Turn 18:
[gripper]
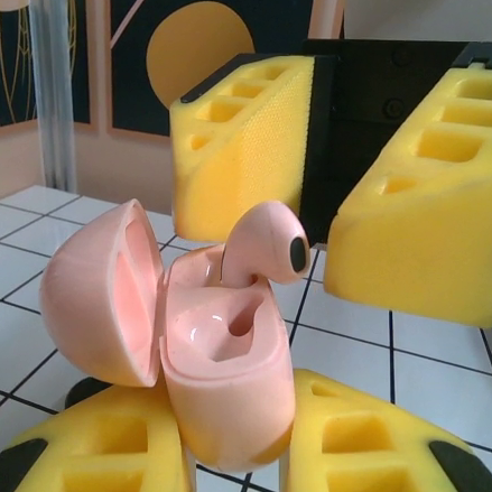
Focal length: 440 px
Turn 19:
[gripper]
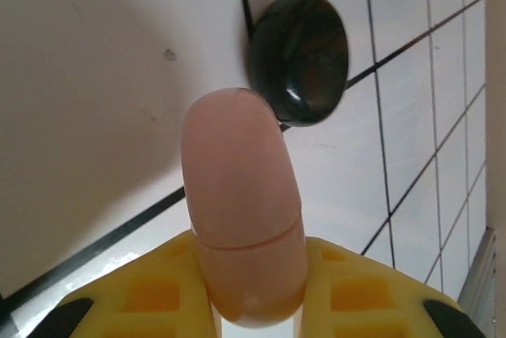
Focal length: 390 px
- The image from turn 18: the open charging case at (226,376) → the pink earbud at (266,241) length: 1 inch
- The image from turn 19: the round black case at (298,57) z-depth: 5 inches
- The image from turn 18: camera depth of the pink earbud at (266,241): 3 inches
